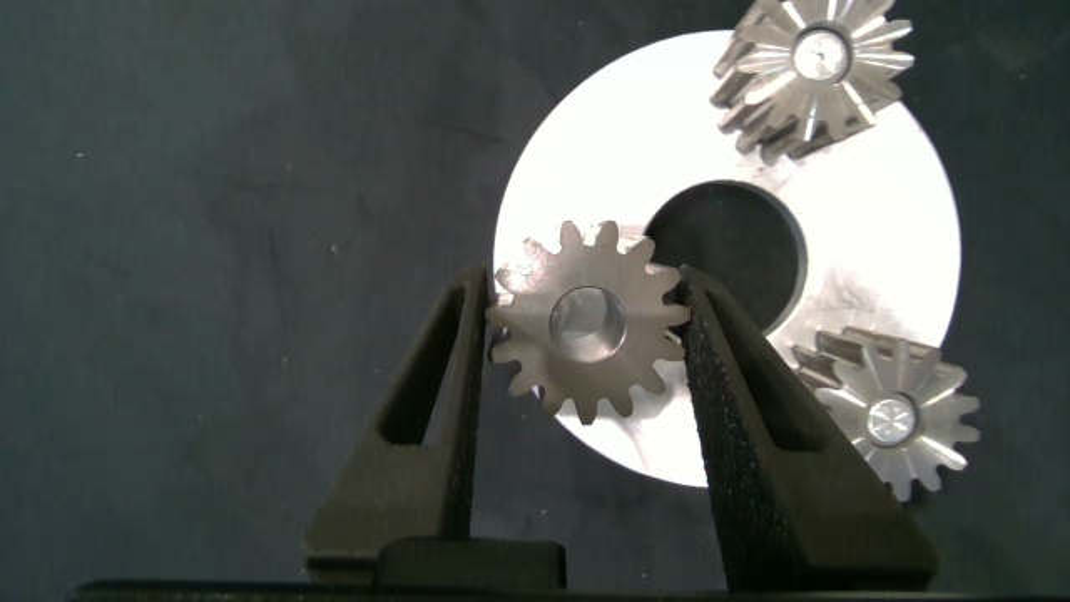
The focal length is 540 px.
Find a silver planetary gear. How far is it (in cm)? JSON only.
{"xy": [592, 352], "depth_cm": 11.3}
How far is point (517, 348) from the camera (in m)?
0.109
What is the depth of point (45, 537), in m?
0.191
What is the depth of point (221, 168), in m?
0.178
